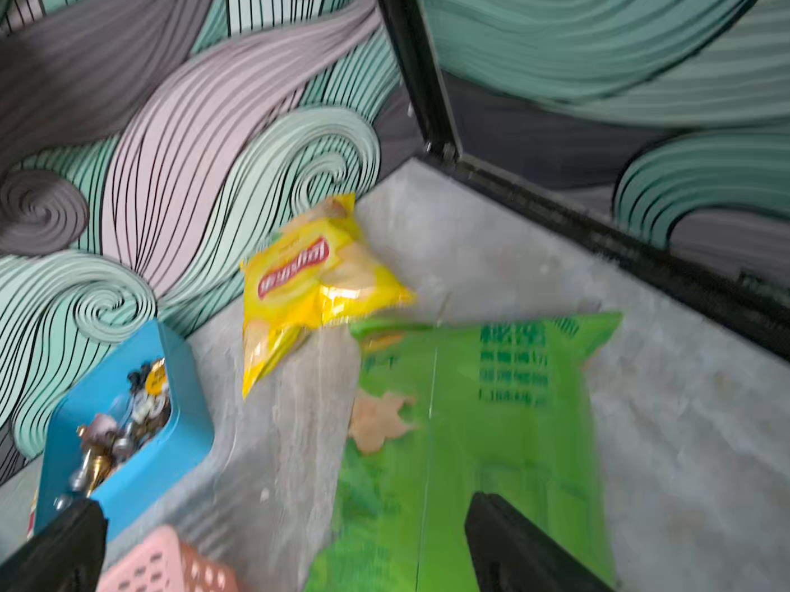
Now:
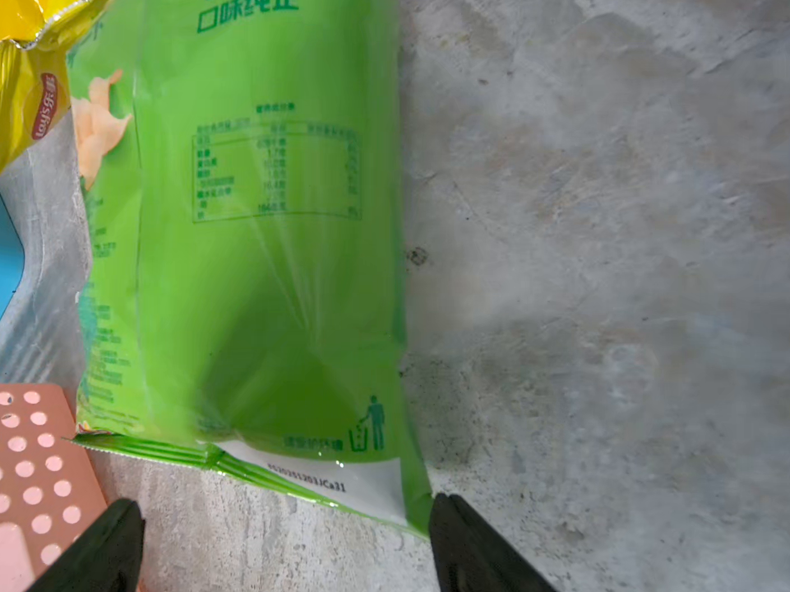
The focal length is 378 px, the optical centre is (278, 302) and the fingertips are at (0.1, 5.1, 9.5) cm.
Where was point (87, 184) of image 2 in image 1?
[363, 448]
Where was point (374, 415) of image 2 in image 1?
out of view
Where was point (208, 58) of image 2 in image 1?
[488, 418]
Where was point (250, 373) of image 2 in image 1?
out of view
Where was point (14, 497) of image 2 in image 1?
out of view
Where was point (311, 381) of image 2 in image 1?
out of view
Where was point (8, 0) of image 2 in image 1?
[307, 302]
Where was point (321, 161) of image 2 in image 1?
[571, 512]
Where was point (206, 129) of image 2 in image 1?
[486, 460]
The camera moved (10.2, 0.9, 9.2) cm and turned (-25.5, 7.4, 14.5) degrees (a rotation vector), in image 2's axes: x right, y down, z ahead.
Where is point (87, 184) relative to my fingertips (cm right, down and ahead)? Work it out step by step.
Same point in image 1: (363, 448)
Lens distortion: small
Without the rotation = (363, 448) rotated by (25.5, -7.4, -14.5) degrees = (320, 256)
Disparity in x = 320 - 87 = 233 px
Pixels from centre = 320 - 278 = 42 px
Depth = (focal length · move right - pixels from centre · move ahead) / disparity = (378 · 10.2 - 42 · 9.2) / 233 = (3855.6 - 386.4) / 233 = 3469.2 / 233 = 14.9 cm
Right of the camera ≈ -7.6 cm
Down from the camera ≈ -4.3 cm
From the fingertips = (right, down, depth) - fingertips = (-7.6, -4.3, 14.9) - (0.1, 5.1, 9.5) = (-7.7, -9.4, 5.4) cm
Would the fingertips close on that exact spot? no
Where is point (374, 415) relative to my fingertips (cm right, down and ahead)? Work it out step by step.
Same point in image 1: out of view, so can't triangulate
Depth by eye ≈ 10.1 cm
Right of the camera ≈ 2.6 cm
Down from the camera ≈ 2.8 cm
From the fingertips = (right, down, depth) - fingertips = (2.6, 2.8, 10.1) - (0.1, 5.1, 9.5) = (2.5, -2.3, 0.6) cm
Would the fingertips close on that exact spot? no
